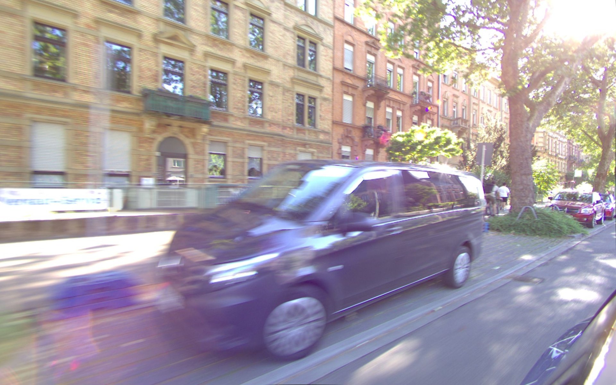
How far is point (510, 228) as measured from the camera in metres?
10.9

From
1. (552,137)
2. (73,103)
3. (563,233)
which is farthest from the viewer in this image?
(552,137)

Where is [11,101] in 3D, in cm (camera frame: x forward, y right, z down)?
(1129, -1037, -297)

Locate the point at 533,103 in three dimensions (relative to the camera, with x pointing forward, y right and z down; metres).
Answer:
(12.59, 9.08, -3.23)

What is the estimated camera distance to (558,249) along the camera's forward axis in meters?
8.33

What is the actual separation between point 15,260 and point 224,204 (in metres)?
4.42

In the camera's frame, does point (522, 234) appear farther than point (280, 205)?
Yes

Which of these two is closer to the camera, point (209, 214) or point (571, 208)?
point (209, 214)

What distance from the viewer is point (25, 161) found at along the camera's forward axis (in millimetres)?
11571

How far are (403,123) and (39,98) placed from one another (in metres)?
24.6

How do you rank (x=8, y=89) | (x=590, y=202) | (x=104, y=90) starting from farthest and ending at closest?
1. (x=590, y=202)
2. (x=8, y=89)
3. (x=104, y=90)

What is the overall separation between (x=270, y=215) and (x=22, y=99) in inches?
516

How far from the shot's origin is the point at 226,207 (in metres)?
3.58

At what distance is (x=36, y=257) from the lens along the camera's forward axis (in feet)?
18.5

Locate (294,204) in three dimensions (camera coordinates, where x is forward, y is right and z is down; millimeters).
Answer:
(3568, -111, 166)

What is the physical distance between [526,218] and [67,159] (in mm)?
17116

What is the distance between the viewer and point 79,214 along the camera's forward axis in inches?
332

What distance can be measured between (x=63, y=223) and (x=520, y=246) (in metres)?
11.5

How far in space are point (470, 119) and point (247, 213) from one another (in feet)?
129

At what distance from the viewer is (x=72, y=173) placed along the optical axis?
1250cm

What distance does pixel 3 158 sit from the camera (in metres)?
11.2

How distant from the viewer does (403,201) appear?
4004mm

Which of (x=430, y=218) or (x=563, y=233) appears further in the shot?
(x=563, y=233)
